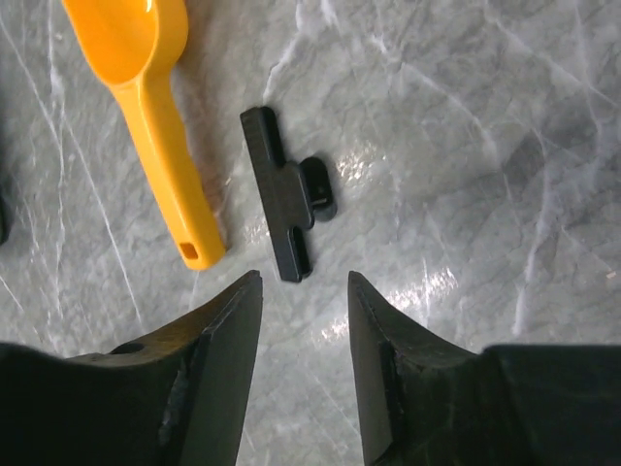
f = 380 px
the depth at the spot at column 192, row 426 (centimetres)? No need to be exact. Estimated at 7 centimetres.
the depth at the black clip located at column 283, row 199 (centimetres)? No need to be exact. Estimated at 20 centimetres.
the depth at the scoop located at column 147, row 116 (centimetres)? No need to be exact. Estimated at 20 centimetres.
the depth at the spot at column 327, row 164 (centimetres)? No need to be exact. Estimated at 20 centimetres.
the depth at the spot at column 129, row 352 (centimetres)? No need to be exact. Estimated at 7 centimetres.
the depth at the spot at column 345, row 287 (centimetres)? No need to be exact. Estimated at 22 centimetres.
